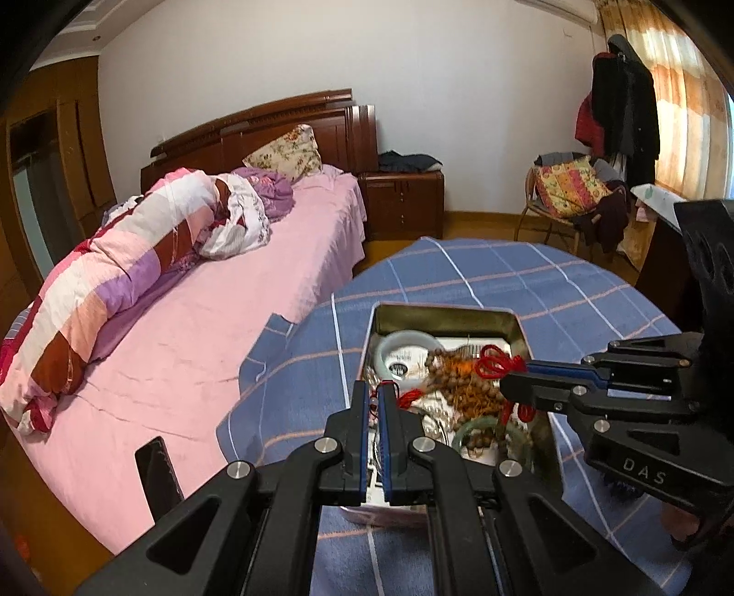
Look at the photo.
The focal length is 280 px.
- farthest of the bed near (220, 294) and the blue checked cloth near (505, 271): The bed.
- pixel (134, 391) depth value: 42 centimeters.
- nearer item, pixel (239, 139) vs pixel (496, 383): Pixel (496, 383).
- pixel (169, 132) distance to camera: 153 centimeters.
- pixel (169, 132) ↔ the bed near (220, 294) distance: 216 centimeters.
